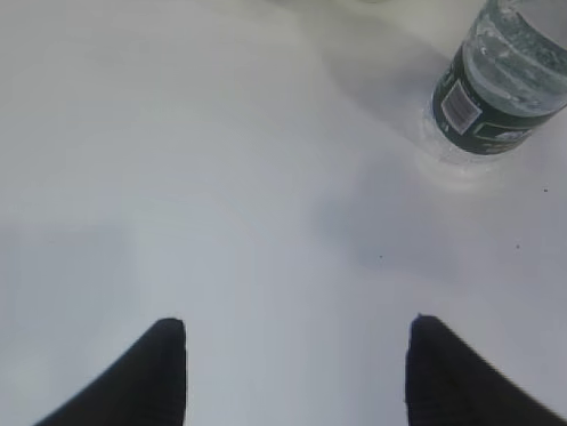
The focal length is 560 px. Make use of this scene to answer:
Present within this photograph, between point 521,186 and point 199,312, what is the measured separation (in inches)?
8.28

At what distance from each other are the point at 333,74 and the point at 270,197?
0.302ft

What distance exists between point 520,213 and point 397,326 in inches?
4.10

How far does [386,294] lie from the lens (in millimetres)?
329

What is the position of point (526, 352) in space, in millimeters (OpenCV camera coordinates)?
(139, 80, 323)

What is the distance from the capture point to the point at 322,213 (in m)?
0.340

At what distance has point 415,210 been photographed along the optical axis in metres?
0.342

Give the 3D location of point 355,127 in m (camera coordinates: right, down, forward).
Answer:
(0.046, -0.054, 0.354)

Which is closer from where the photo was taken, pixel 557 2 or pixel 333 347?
pixel 557 2

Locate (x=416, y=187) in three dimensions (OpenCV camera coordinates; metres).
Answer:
(0.082, -0.015, 0.345)

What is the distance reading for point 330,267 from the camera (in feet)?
1.087

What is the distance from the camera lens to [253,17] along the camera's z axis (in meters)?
0.372

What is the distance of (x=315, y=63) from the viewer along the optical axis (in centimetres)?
36.5

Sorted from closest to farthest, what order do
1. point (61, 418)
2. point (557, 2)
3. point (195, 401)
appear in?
1. point (61, 418)
2. point (557, 2)
3. point (195, 401)

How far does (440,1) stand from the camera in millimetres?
379

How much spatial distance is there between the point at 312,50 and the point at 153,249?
163mm

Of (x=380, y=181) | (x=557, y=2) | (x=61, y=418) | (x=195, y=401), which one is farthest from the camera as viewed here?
(x=380, y=181)

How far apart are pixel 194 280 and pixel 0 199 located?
0.126 meters

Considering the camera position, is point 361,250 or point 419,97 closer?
point 361,250

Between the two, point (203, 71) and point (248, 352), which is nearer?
point (248, 352)

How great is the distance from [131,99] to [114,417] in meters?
0.300

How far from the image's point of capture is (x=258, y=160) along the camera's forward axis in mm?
347

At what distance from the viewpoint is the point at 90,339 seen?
1.044 ft
